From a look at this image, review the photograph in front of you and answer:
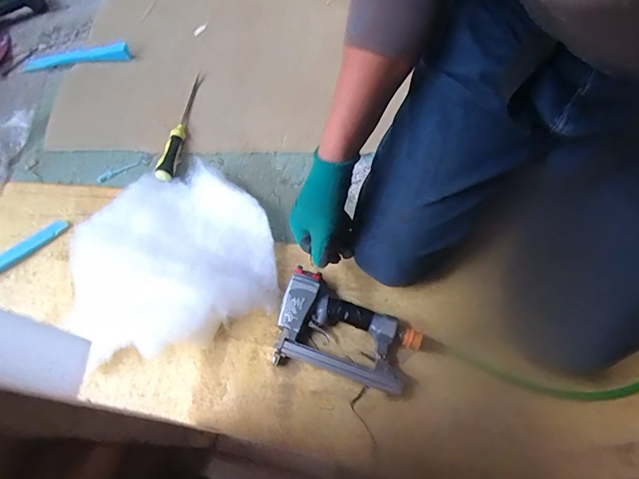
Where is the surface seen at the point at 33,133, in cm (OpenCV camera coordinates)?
(-53.4, -19.7, 74.1)

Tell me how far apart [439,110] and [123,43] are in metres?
0.69

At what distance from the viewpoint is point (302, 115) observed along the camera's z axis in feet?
2.49

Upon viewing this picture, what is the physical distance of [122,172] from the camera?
72.3 centimetres

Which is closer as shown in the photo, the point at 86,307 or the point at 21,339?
the point at 21,339

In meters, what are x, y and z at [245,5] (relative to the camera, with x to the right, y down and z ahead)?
(-0.162, -0.513, 0.888)

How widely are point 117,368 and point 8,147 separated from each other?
18.74 inches

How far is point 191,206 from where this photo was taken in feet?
2.15

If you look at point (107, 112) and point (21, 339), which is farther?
point (107, 112)

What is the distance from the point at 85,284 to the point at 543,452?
67.2cm

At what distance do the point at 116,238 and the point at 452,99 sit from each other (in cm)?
52.7

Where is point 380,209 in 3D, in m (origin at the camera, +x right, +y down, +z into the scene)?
(0.084, -0.041, 0.555)

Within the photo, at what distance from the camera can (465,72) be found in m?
0.46

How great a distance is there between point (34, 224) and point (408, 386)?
2.176ft

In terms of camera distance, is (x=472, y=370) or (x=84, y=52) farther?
(x=84, y=52)

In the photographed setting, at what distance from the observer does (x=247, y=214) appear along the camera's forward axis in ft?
2.10

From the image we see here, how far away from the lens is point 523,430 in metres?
0.52

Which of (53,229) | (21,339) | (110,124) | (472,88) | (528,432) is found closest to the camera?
(21,339)

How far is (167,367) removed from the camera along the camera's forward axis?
0.57 metres

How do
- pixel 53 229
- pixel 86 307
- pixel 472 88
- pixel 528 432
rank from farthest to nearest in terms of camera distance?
pixel 53 229 → pixel 86 307 → pixel 528 432 → pixel 472 88

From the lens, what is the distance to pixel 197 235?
632 millimetres

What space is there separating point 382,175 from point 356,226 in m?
0.08

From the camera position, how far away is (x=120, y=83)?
2.652ft
